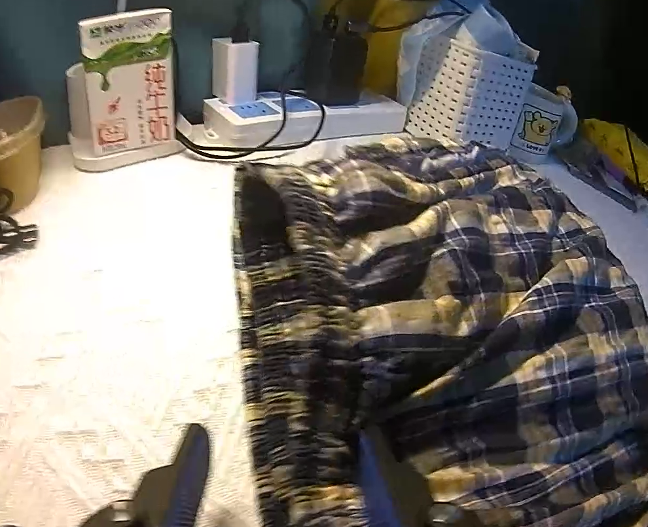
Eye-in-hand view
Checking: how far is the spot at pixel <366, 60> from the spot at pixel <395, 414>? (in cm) 34.6 centimetres
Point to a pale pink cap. I don't see any pale pink cap in this image.
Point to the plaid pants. <470, 320>
